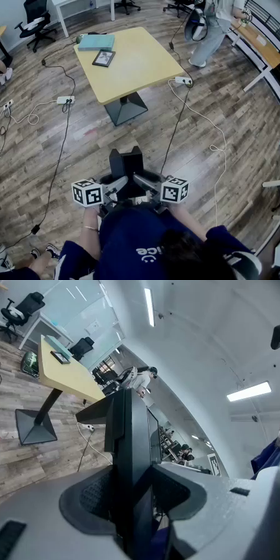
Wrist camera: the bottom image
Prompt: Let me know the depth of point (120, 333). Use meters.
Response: 2.959 meters.

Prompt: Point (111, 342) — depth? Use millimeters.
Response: 3113 millimeters.

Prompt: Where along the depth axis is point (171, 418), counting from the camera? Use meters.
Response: 6.167 meters.

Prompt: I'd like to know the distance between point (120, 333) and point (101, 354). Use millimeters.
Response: 1218 millimeters.

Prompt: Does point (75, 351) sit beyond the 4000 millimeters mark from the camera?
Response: No.

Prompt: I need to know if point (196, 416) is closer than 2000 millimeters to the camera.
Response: No.

